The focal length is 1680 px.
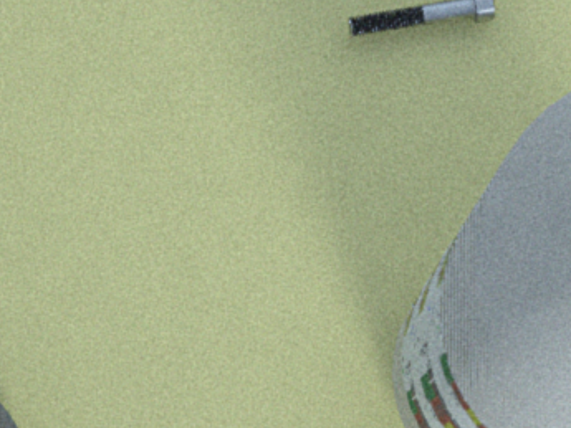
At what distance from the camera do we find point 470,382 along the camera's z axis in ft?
1.341

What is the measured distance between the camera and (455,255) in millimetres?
409

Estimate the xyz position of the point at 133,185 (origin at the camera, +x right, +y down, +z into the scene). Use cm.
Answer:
(-5.4, -1.0, 59.6)

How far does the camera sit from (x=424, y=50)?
0.608m

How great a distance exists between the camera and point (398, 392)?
567 millimetres

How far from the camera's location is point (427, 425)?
20.45 inches

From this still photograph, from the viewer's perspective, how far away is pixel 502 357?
0.357 meters

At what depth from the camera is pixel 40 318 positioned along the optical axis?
0.587 metres

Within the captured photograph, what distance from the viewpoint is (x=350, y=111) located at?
60.3cm

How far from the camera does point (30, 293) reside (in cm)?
58.8
